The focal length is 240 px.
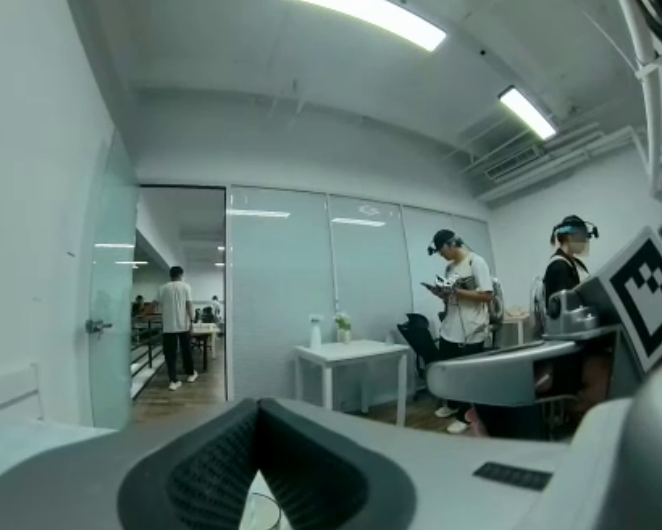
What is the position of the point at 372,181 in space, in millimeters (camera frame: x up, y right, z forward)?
(1031, 537, 3072)

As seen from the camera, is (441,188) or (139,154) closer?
(139,154)

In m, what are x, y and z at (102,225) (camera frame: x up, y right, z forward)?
(0.272, -1.368, 1.058)

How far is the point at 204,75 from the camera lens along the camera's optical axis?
1.831m

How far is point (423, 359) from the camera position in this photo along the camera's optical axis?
2527mm

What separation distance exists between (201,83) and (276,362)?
9.458 ft

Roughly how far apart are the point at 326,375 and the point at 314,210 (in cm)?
165.2

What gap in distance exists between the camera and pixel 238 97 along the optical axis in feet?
7.598

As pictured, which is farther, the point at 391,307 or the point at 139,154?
the point at 391,307

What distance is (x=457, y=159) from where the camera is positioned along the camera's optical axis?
4.256 metres

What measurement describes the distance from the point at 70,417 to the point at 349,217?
9.565 feet

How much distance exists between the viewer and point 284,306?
2236 mm

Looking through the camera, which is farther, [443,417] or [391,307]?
[391,307]

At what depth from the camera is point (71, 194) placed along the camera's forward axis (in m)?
0.777

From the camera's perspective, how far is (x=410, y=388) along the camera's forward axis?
277.4 centimetres

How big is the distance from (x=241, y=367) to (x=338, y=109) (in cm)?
314.2

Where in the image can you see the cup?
[260,522]

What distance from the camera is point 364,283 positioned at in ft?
8.865
